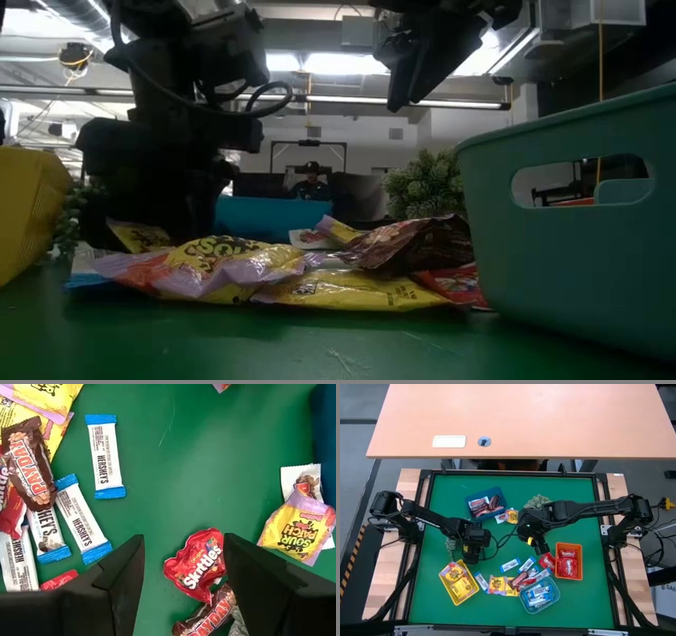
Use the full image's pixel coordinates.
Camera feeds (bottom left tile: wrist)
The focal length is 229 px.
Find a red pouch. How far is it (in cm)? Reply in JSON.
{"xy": [198, 564], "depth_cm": 24.3}
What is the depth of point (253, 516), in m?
0.271
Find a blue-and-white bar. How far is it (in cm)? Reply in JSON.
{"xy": [104, 456], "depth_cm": 24.9}
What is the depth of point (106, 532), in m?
0.255
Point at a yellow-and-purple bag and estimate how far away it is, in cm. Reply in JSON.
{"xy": [298, 529], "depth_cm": 24.2}
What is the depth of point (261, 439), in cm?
27.6
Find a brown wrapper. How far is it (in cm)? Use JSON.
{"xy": [29, 461], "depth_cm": 21.9}
